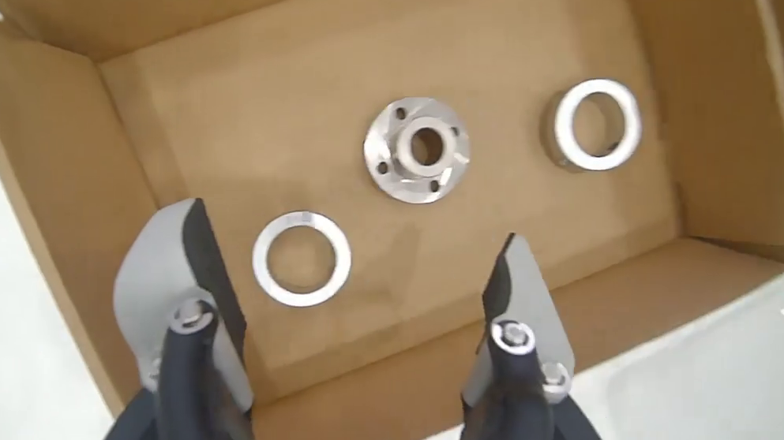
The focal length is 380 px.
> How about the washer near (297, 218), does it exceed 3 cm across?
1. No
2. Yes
2.
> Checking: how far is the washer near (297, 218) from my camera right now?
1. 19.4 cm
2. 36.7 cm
1.
